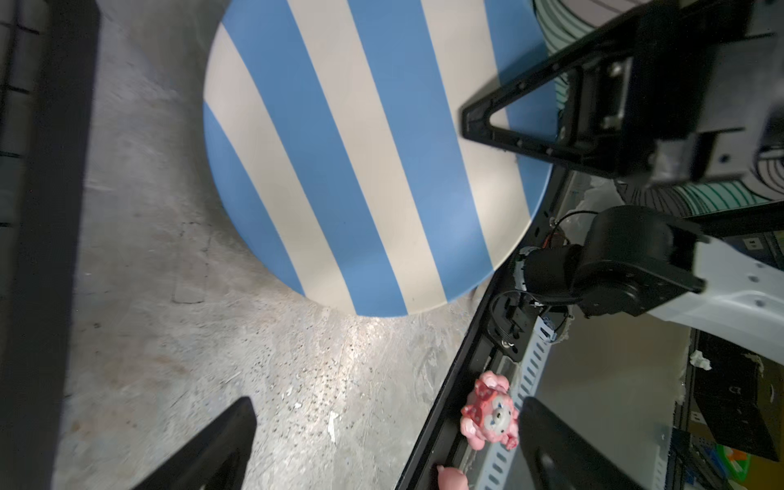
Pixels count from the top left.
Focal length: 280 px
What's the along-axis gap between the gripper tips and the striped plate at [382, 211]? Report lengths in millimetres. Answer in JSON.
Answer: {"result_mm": 103}
